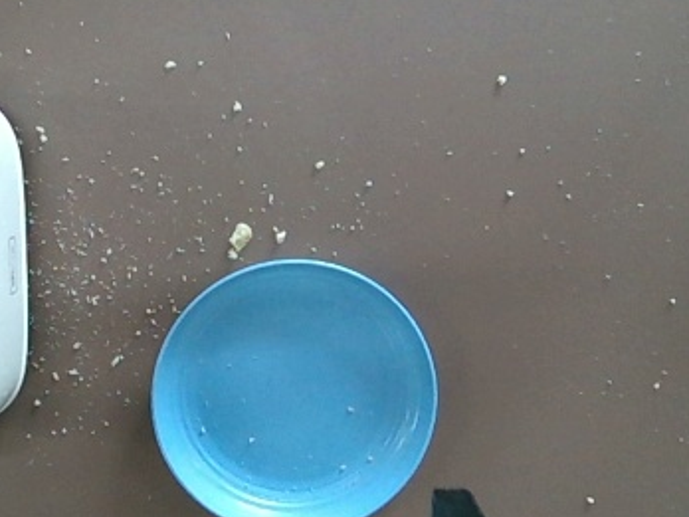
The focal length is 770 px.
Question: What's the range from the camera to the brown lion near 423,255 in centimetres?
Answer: brown lion not visible

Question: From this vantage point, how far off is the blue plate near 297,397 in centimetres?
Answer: 55.4 centimeters

